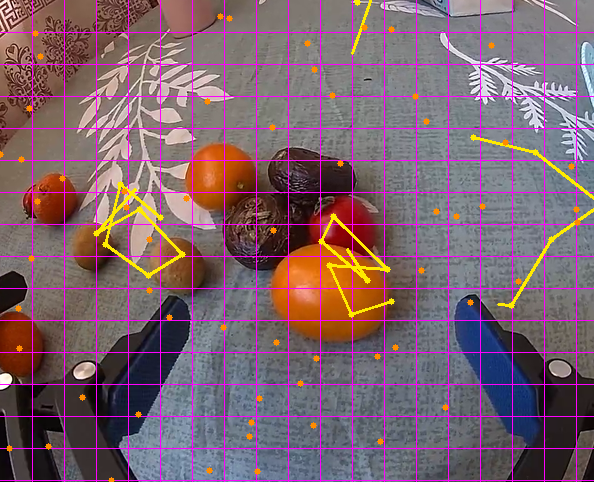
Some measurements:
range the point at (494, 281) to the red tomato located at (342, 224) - 3 inches
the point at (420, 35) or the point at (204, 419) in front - the point at (204, 419)
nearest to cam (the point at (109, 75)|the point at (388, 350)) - the point at (388, 350)
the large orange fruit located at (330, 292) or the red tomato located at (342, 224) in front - the large orange fruit
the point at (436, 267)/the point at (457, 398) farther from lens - the point at (436, 267)
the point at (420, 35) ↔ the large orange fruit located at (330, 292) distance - 10 inches
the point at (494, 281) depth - 5 inches
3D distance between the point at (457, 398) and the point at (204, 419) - 4 inches
